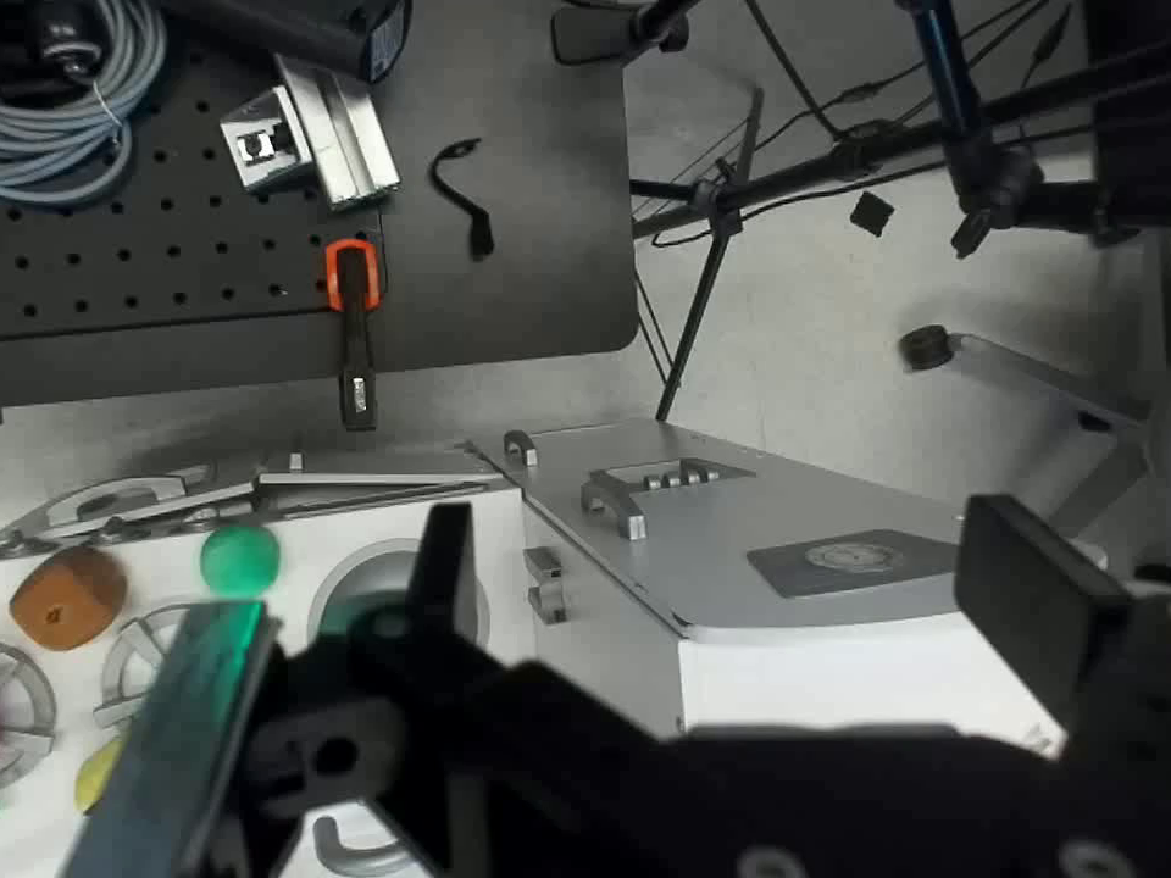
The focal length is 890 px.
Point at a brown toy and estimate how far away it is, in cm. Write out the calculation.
Position in the image: (65, 605)
Edges: (41, 564), (101, 632)
Size in pixels = √((101 − 41)² + (632 − 564)²) = 91 px
Actual size ≈ 6.9 cm
Distance = focal length × actual size ÷ size in pixels = 890 × 6.9 ÷ 91 = 67.5 cm
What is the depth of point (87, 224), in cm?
48.4
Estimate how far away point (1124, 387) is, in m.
1.443
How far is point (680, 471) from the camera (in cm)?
79.6
